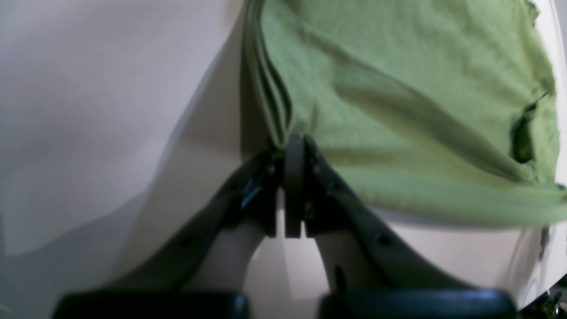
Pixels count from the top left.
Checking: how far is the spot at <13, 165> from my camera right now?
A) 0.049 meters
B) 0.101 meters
B

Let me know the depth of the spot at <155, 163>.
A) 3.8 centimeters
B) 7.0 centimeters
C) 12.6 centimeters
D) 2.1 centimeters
C

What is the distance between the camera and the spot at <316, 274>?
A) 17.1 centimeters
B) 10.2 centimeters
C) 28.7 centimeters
A

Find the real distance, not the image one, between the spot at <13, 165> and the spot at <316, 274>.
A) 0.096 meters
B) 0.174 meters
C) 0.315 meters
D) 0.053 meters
B

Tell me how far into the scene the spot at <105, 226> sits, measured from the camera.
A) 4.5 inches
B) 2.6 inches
A

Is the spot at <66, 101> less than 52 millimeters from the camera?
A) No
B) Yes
A

